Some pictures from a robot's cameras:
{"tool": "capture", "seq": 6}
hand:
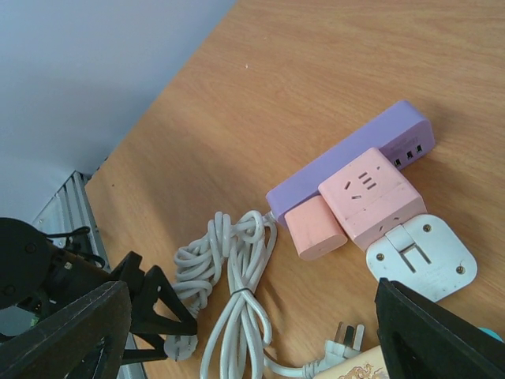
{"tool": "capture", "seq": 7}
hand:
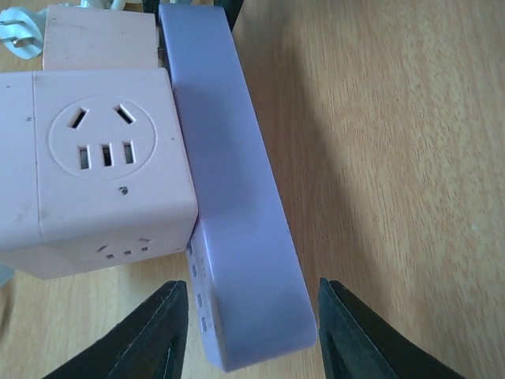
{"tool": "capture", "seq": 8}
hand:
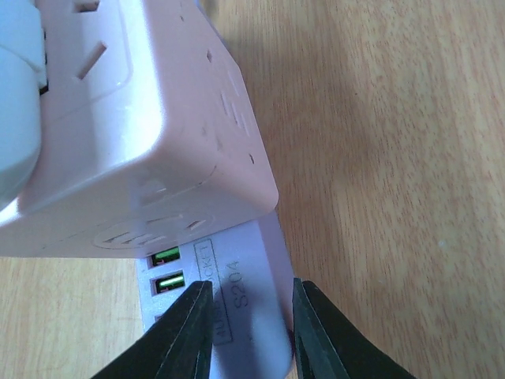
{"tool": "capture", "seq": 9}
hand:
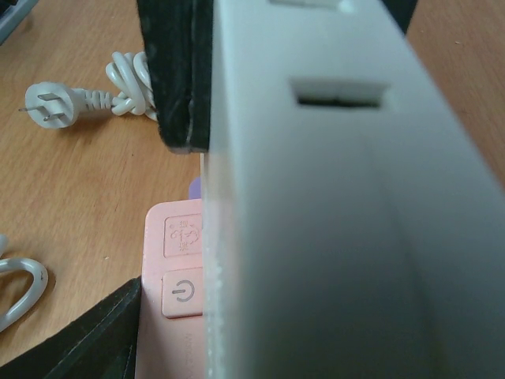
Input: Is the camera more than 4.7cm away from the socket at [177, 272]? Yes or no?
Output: yes
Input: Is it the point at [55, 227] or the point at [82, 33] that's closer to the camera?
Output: the point at [55, 227]
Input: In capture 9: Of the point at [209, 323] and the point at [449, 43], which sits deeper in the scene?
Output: That's the point at [449, 43].
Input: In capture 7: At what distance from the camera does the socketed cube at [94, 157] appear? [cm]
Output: It's 9.0cm away.
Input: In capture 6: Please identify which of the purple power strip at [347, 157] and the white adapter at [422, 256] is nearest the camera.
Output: Should be the white adapter.
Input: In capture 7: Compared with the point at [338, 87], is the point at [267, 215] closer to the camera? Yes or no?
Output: yes
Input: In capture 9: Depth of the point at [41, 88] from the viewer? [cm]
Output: The camera is 21.4cm from the point at [41, 88].
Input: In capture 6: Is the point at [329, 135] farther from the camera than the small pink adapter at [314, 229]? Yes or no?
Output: yes
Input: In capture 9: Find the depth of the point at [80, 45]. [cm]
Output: Looks like 30.6cm.
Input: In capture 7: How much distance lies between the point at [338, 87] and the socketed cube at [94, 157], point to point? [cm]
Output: Roughly 12.5cm in a straight line.
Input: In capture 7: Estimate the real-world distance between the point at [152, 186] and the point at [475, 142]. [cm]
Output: Around 13.7cm.
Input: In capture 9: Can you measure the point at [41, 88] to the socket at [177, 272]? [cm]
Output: 20.2cm
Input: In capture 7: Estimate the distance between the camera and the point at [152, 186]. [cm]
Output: That's 9.1cm.
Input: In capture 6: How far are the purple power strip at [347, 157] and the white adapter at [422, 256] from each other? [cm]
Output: I'd say 10.0cm.
